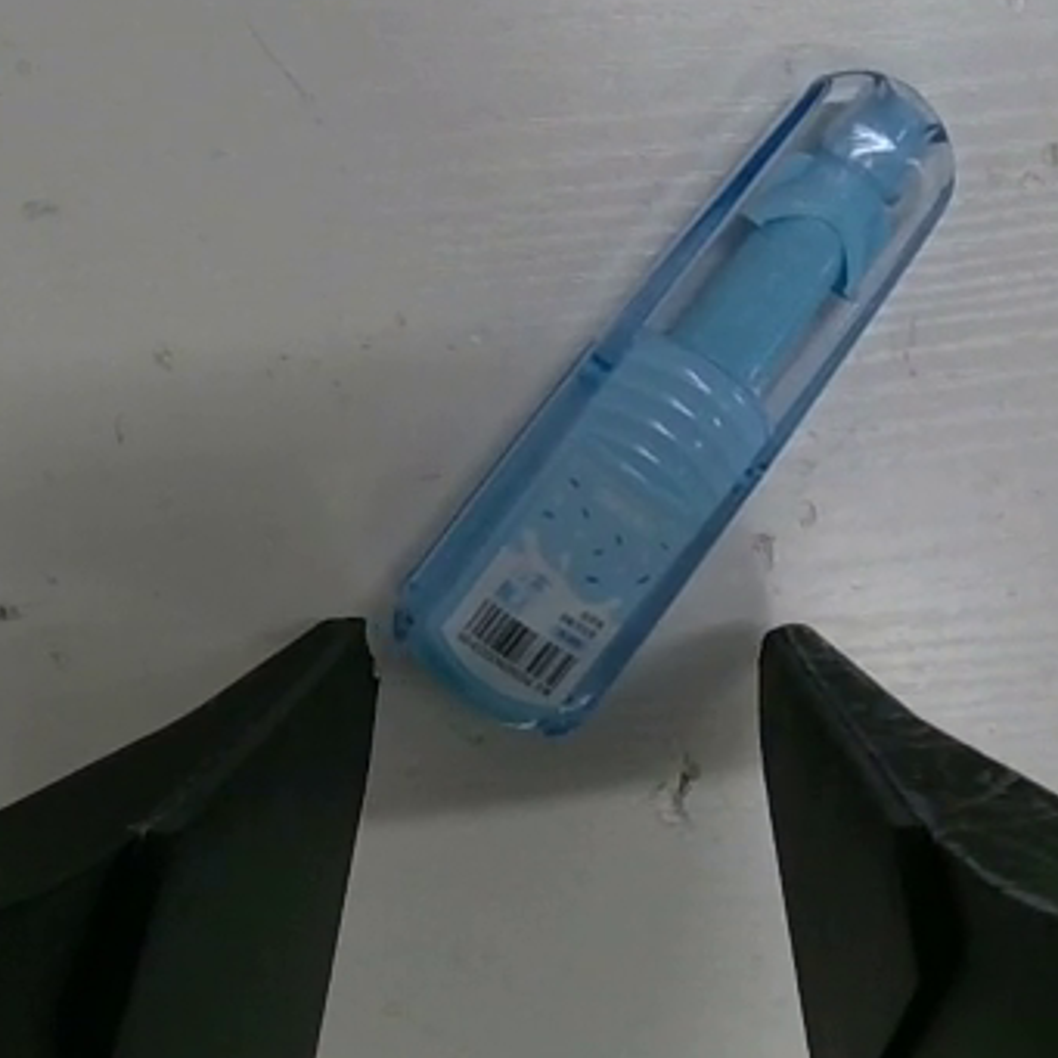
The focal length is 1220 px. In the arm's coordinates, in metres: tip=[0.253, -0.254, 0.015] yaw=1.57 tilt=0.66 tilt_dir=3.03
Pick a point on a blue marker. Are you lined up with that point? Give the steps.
Blue marker: pixel (637, 463)
Where the gripper would land if lowered vertically: (560, 646)
Gap right in the image ≈ 0.009 m
Gap up in the image ≈ 0.024 m
Image right, in the arm's axes = (cos(yaw), sin(yaw)) = (cos(1.57), sin(1.57)) = (0.001, 1.000)
Image up, in the arm's axes = (-sin(yaw), cos(yaw)) = (-1.000, 0.001)
Move = gap right × image right + gap up × image up = 0.009 × (0.001, 1.000) + 0.024 × (-1.000, 0.001) = (-0.024, 0.009) m
New position = tip + move = (0.253, -0.254) + (-0.024, 0.009) = (0.229, -0.245) m
Distance to move = √((-0.024)² + 0.009²) = 0.026 m
Lined up (within 0.02 m)? 0.026 ≥ 0.02, so no
